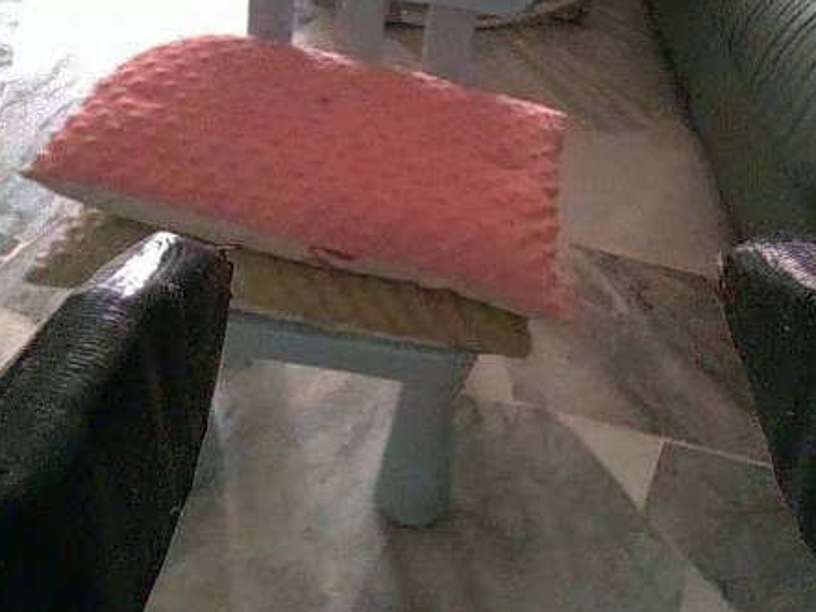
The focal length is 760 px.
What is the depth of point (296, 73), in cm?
67.0
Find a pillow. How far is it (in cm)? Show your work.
Location: (319, 154)
Endpoints: (83, 101), (561, 215)
Size in the image = √((561 - 83)² + (215 - 101)²) = 491 px
Real size ≈ 40.7 cm
Depth = focal length × real size / size in the image = 760 × 40.7 / 491 = 63.0 cm
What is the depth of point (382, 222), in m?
0.574
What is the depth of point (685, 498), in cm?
90.2
